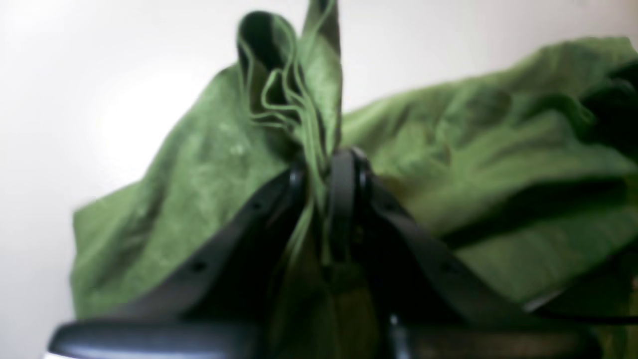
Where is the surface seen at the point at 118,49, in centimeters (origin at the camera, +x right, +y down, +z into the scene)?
(-16.7, -10.8, 21.7)

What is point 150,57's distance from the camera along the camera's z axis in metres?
0.216

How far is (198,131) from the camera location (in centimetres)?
18.3

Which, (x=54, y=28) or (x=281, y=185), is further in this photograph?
(x=54, y=28)

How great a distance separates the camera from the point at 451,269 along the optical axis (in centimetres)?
6.3

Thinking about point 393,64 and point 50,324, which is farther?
point 393,64

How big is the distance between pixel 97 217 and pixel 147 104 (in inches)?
3.42

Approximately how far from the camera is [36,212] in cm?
17.4

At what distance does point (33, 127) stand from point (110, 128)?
0.182 ft

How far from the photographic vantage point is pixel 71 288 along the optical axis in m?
0.160

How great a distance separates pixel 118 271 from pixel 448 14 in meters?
0.328

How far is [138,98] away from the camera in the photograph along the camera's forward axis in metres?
0.204

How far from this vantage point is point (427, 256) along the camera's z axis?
2.58 inches

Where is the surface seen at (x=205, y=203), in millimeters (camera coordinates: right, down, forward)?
(-75, 13, 171)

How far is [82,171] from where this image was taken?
0.604 feet

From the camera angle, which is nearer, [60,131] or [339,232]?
[339,232]

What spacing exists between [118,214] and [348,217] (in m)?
0.153

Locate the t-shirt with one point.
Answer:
[488, 150]

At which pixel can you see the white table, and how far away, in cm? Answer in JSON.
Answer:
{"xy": [75, 99], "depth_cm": 20.1}
